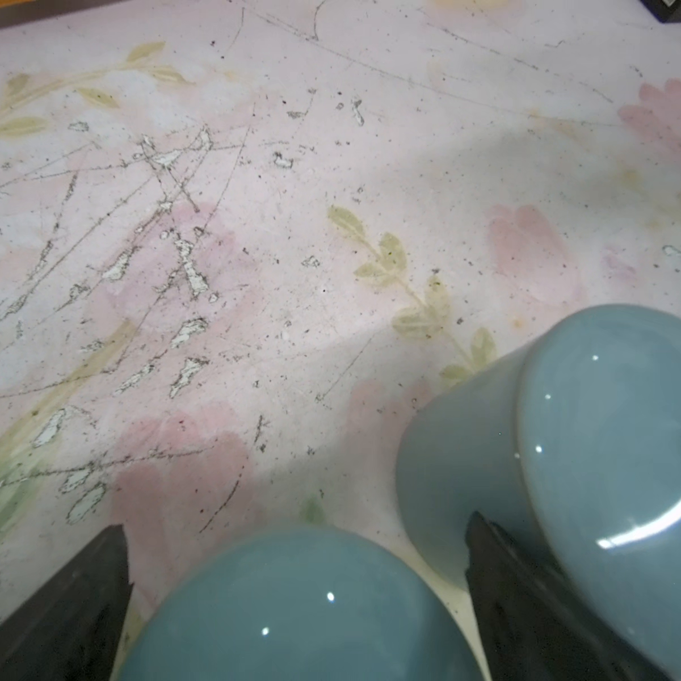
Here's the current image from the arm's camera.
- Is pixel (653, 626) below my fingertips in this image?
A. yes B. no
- A. yes
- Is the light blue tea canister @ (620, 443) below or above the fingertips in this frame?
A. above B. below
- A. above
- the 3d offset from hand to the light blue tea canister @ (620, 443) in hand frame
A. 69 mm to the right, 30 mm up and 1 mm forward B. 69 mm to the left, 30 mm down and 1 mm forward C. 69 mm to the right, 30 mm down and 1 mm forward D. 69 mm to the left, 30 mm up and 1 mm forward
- A. 69 mm to the right, 30 mm up and 1 mm forward
